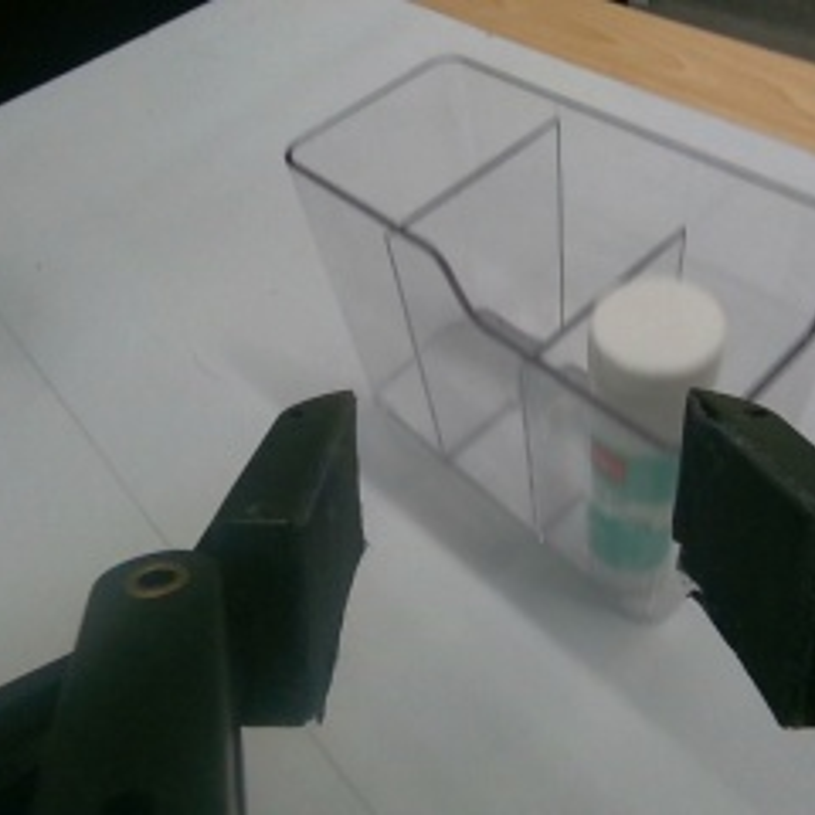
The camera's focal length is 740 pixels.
Before I pick it up, is the white cap wider than 1 centimeter? Yes or no?

Yes

Find the real distance, not the image one, between the white cap @ (x=657, y=324) and the organizer @ (x=494, y=198). Tell me briefly.

Straight-line distance, the white cap @ (x=657, y=324) to the organizer @ (x=494, y=198): 7.2 centimeters.

